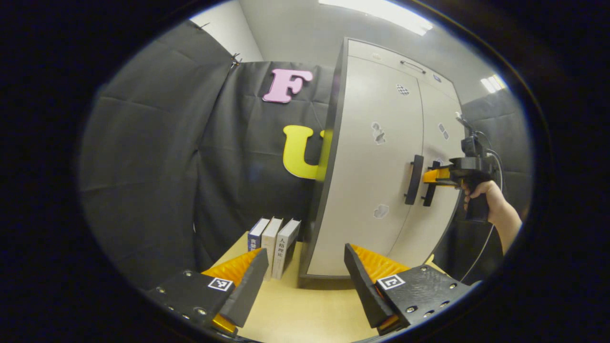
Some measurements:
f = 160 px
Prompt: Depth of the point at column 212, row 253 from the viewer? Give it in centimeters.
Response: 81.0 cm

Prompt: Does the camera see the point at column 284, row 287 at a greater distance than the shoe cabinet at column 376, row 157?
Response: yes

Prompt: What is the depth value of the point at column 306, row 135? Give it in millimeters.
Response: 823 mm

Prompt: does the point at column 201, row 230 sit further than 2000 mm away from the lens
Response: no

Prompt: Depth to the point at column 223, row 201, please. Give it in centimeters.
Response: 82.5 cm

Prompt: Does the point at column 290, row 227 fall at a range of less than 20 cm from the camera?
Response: no

